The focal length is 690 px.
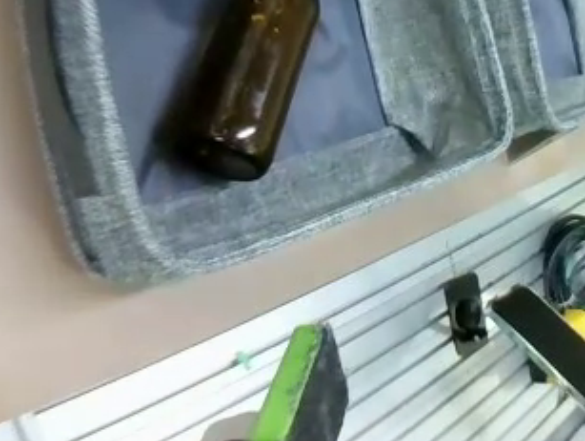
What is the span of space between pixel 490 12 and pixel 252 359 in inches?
13.46

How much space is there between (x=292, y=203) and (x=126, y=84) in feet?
0.397

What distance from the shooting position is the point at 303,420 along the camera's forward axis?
4.69 inches

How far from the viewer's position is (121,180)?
0.906 feet

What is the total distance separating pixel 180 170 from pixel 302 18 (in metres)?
0.110

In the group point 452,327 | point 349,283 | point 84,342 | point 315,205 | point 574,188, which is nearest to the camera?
point 84,342

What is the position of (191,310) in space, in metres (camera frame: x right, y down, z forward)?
(-0.058, 0.051, 0.388)

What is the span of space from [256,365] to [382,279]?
170mm

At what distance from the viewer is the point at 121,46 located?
362 millimetres

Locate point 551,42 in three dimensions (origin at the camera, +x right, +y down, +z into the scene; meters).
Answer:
(0.262, -0.179, 0.652)

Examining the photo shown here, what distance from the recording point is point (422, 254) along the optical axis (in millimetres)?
724

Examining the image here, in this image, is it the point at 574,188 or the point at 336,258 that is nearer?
the point at 336,258

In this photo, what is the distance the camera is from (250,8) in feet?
1.215

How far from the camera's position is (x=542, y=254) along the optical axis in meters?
0.871

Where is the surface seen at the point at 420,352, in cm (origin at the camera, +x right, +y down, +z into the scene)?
(13.1, 14.0, 71.1)

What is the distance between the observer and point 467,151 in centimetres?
45.0

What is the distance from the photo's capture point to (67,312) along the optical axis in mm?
344

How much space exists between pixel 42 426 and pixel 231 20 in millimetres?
315

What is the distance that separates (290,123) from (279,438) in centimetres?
33.6

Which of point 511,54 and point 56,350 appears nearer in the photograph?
point 56,350

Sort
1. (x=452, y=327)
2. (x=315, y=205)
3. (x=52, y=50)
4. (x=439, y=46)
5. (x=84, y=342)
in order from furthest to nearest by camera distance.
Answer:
(x=452, y=327) → (x=439, y=46) → (x=315, y=205) → (x=84, y=342) → (x=52, y=50)

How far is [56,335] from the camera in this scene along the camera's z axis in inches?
13.34

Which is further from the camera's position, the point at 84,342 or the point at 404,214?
the point at 404,214
